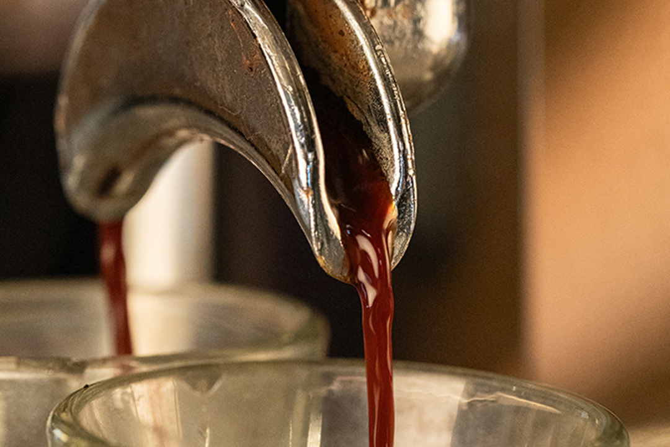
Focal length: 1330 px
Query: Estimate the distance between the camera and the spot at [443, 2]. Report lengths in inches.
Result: 6.3 inches
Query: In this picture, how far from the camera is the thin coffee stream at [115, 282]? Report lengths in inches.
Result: 7.4 inches
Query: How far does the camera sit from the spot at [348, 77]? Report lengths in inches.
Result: 5.7 inches
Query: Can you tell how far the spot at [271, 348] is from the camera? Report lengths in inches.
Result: 6.9 inches
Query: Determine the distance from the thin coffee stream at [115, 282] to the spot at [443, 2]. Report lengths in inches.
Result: 2.5 inches
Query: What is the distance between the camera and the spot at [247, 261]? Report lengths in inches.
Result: 9.7 inches
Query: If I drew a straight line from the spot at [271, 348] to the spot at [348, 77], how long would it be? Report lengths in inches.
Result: 1.8 inches
